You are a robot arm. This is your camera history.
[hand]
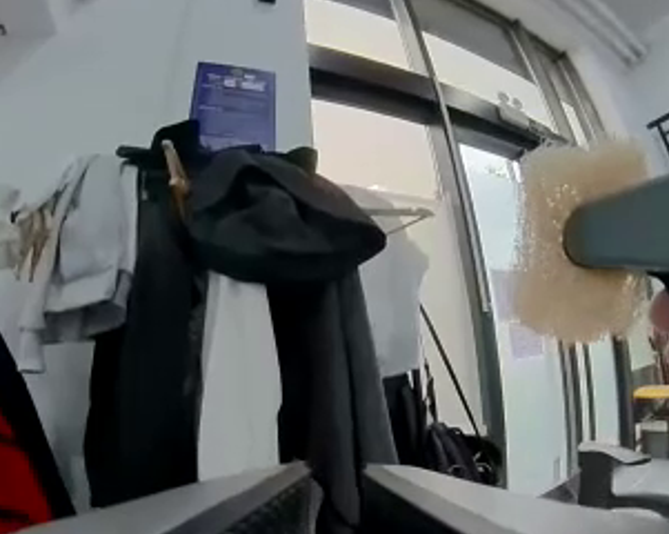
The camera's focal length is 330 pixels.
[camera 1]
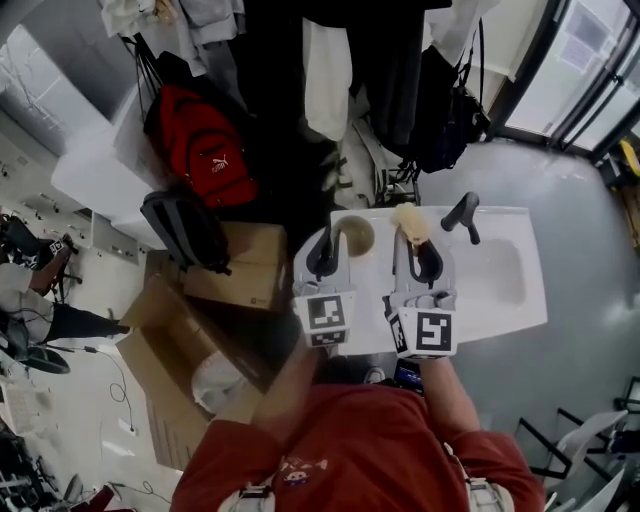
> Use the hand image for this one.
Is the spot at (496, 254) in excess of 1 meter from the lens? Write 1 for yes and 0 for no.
1
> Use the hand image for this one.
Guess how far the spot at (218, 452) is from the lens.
0.43 meters
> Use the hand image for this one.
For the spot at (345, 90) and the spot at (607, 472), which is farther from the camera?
The spot at (345, 90)
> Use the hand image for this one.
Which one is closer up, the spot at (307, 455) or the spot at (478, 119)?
The spot at (307, 455)
